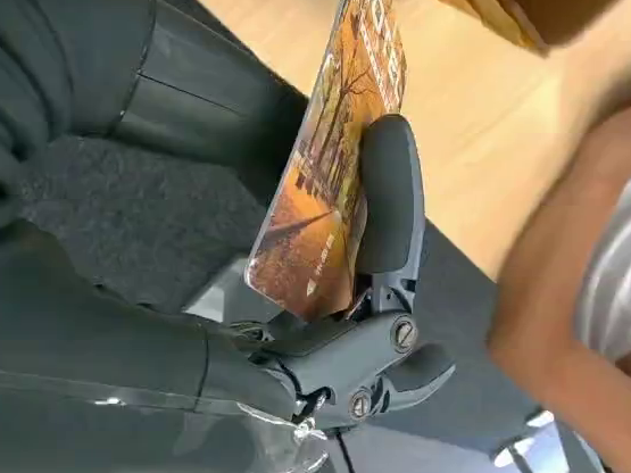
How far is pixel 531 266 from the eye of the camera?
1.657ft

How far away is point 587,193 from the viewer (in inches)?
18.61

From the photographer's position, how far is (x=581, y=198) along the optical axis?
1.559 ft

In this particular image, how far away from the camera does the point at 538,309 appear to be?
0.495 m

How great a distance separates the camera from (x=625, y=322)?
62.8 cm

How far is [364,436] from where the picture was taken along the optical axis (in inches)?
97.50

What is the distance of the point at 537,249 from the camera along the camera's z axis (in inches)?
19.82

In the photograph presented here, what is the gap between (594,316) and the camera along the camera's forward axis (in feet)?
2.174
